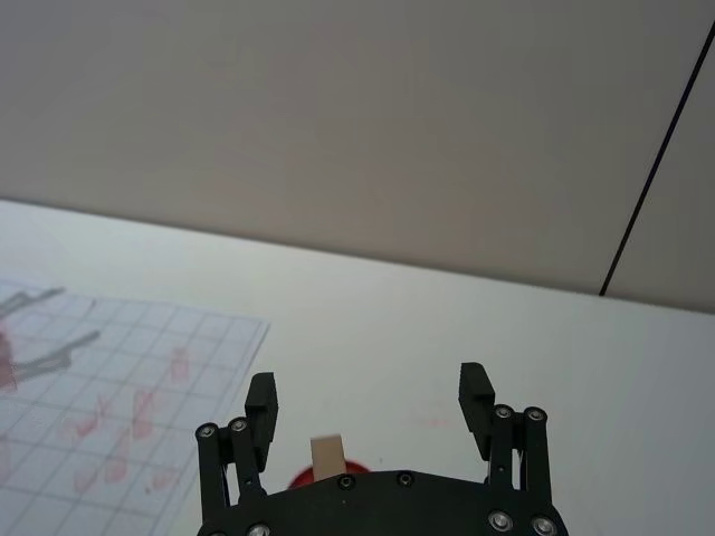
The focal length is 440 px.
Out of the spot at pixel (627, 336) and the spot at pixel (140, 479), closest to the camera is the spot at pixel (140, 479).
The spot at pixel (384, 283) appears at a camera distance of 44.0 cm.
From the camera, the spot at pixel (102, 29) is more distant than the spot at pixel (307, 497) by 28.1 cm.
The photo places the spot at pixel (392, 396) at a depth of 33.4 cm.
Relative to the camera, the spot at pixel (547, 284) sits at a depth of 46.6 cm.
